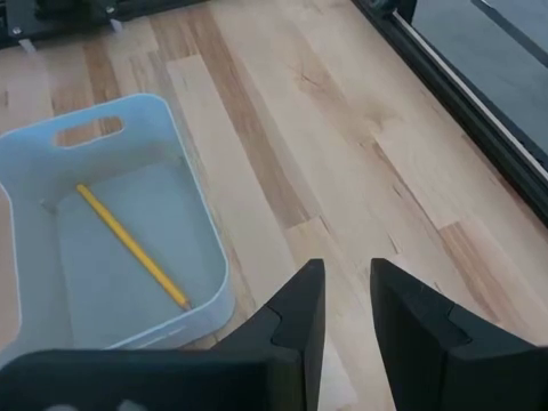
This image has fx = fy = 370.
the yellow pencil at pixel (x=134, y=246)–the spot at pixel (x=290, y=16) distance (mm): 366
the yellow pencil at pixel (x=134, y=246) z distance from camera (mm): 333
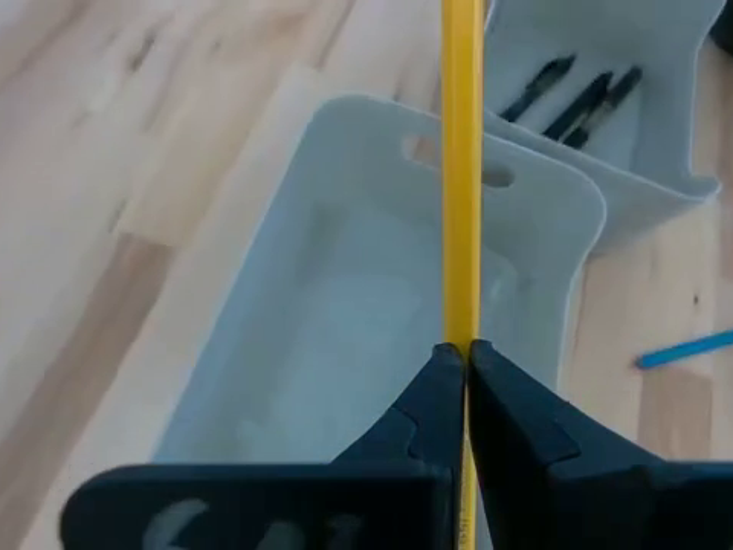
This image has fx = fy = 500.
the yellow pencil at pixel (x=460, y=168)–the spot at pixel (x=661, y=228) distance (mm): 286
the yellow pencil at pixel (x=460, y=168) z distance from camera (mm): 97
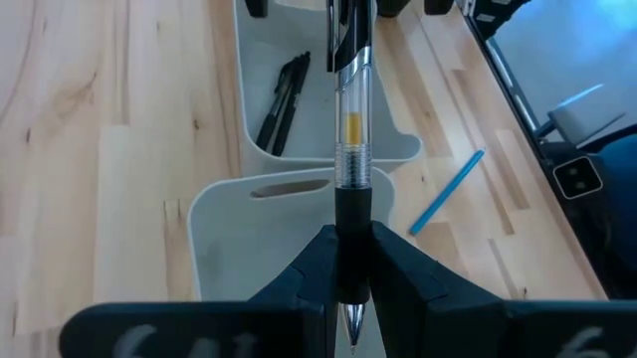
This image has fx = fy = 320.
the spot at pixel (x=104, y=149)–the spot at pixel (x=517, y=235) distance (mm): 416
the spot at pixel (x=28, y=208) z distance from camera (mm): 221
